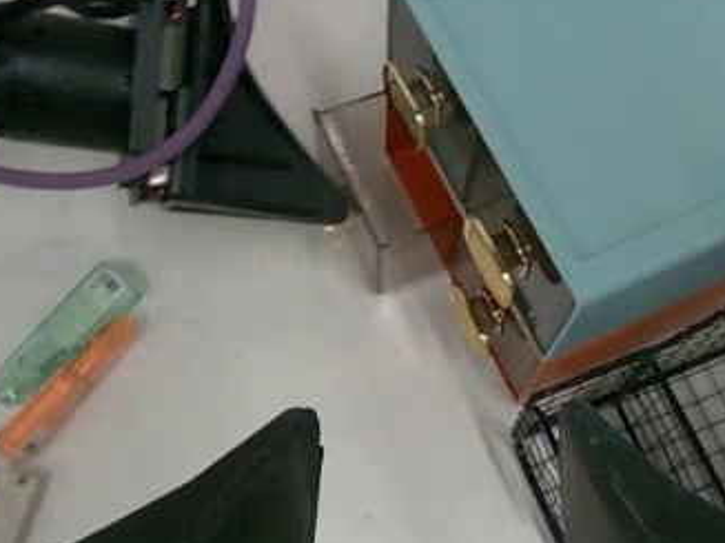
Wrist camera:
<question>If the robot clears objects from left to right in the image, which does it pick first, the brass knob at (x=477, y=315) or the highlighter at (x=63, y=393)?</question>
<answer>the highlighter</answer>
<question>Between saying the highlighter at (x=63, y=393) is on the photo's right and saying it is on the photo's left, which is accurate, the first or the second?</question>
<answer>the second</answer>
